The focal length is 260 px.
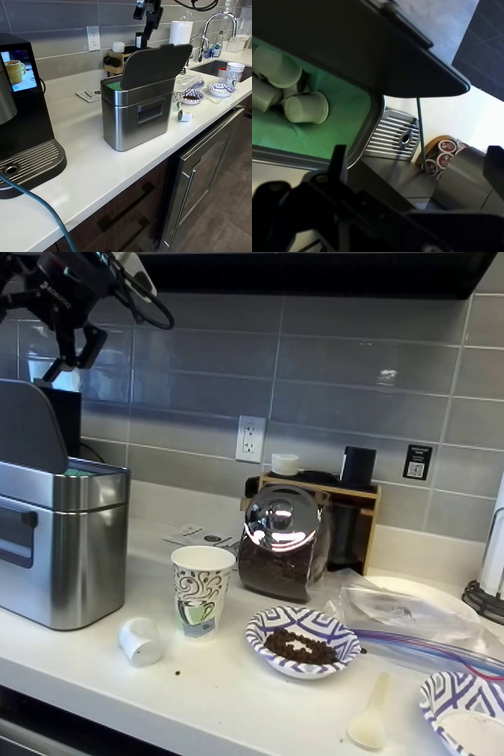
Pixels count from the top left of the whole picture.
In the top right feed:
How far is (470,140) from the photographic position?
92.2 centimetres

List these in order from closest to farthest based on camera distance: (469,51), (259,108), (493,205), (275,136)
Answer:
(275,136)
(259,108)
(493,205)
(469,51)

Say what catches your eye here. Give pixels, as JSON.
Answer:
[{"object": "lid", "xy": [337, 45]}]

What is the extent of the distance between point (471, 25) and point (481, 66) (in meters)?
0.453

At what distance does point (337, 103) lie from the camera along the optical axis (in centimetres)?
36.4

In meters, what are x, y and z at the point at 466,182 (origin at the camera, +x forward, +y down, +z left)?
(0.470, 0.101, -0.159)

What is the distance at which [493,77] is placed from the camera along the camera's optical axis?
2.603 meters

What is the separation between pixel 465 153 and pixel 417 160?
21.4 centimetres

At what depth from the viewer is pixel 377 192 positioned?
492 millimetres

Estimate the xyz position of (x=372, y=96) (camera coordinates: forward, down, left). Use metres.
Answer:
(0.311, -0.036, 0.007)

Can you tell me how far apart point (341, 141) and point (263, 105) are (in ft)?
0.395

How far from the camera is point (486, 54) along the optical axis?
93.68 inches

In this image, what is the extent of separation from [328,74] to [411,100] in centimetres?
33.2

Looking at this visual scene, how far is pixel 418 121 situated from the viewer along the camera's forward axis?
2.131 feet

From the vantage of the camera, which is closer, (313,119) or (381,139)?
(313,119)

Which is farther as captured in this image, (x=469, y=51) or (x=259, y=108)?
(x=469, y=51)

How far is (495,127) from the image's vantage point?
100.1 centimetres

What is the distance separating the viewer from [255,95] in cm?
34.0
